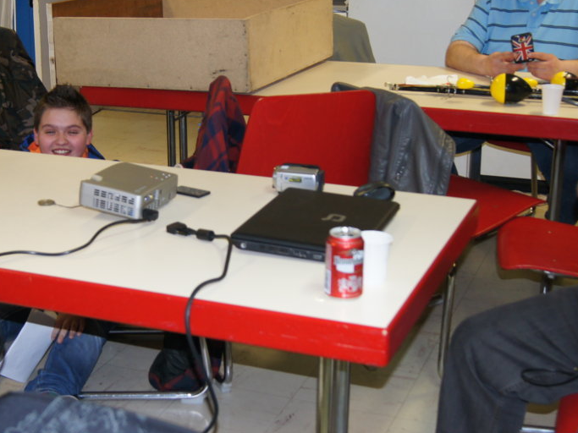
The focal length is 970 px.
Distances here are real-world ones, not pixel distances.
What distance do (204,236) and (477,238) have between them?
79.7 inches

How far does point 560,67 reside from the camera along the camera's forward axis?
3.26 metres

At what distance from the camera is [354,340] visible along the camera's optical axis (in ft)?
4.78

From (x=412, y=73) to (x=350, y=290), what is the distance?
214 centimetres

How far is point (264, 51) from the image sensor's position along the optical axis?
3.28 meters

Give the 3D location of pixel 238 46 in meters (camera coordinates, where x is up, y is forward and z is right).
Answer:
(0.55, 3.15, -0.17)

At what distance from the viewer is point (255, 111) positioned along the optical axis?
2496 millimetres

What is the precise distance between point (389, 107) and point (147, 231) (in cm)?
92

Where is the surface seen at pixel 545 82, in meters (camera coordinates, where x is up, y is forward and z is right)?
(0.44, 3.26, 0.84)

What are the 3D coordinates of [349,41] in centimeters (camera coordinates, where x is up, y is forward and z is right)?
(73, 409, 25)

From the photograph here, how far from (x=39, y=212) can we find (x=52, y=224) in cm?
9

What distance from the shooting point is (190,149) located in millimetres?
5957

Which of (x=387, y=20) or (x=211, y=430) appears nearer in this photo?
(x=211, y=430)

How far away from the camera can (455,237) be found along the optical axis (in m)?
1.87

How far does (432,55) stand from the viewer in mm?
5135

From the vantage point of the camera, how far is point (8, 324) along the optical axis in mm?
2567

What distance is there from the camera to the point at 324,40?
384 centimetres

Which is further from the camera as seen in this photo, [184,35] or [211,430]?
[184,35]

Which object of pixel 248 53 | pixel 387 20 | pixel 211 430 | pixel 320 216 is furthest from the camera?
pixel 387 20

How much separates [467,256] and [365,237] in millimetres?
2183

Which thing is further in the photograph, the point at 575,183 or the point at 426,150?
the point at 575,183

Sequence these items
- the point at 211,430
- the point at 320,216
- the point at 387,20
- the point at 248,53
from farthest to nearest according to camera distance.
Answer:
1. the point at 387,20
2. the point at 248,53
3. the point at 211,430
4. the point at 320,216

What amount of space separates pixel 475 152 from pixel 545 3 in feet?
2.32
